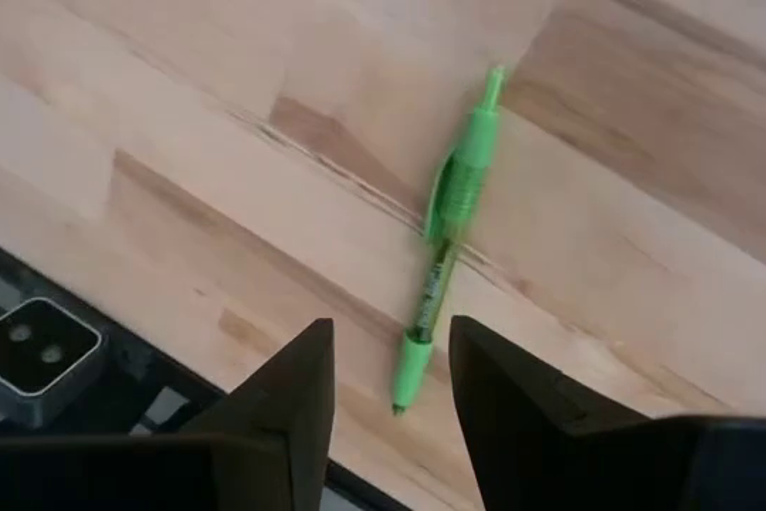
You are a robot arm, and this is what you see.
To face the slim green plastic pen head-on, the hand should translate 2 cm to the right and 1 cm up.
